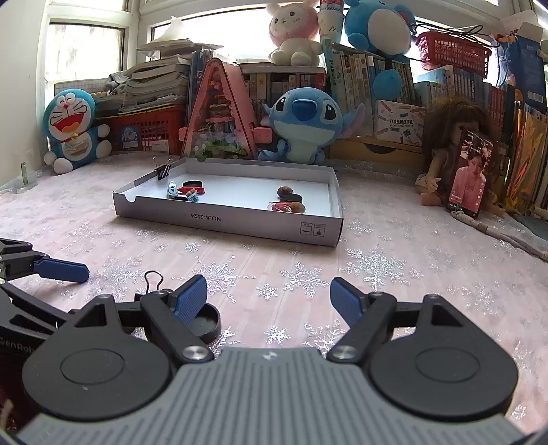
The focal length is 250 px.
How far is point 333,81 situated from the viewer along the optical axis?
0.554m

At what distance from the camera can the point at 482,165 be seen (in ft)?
1.167

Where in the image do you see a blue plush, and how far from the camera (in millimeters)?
[303, 123], 461 millimeters

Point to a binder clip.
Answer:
(163, 169)

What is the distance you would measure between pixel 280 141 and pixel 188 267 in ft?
1.191

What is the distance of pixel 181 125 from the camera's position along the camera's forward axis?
0.629m

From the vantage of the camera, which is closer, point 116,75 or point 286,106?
point 286,106

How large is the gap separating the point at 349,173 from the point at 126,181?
1.578 feet

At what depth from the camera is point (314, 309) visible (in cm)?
19.5

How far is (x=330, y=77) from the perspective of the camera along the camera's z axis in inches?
21.63

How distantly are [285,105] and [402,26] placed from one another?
43.8cm

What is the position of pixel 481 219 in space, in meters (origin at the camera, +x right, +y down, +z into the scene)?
(0.391, 0.003, 0.355)

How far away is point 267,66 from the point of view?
0.556 metres

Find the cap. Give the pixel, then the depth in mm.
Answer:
(205,323), 164 mm

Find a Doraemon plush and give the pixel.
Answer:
[70, 126]

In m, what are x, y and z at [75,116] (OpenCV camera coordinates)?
(-0.549, -0.284, 0.520)

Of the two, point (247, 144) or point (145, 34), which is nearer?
point (247, 144)

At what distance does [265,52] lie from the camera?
699 millimetres

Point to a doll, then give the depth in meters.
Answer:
(451, 154), 0.414 meters

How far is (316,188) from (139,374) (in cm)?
42.8

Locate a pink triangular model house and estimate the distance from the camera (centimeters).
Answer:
(219,113), 51.3 centimeters

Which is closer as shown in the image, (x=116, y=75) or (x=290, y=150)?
(x=290, y=150)

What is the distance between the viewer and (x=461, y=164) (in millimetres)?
375
